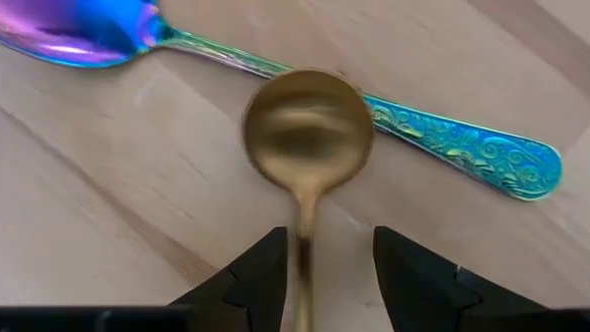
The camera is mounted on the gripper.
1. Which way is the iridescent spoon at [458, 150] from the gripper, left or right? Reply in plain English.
Right, I think.
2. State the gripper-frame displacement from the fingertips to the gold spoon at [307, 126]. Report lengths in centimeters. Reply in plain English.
Travel 1.0 centimetres left, 3.7 centimetres up and 0.4 centimetres forward.
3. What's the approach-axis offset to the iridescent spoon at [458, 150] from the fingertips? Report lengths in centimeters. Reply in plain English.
0.6 centimetres along the approach axis.
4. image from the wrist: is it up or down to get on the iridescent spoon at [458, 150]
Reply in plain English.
Up, in the image.
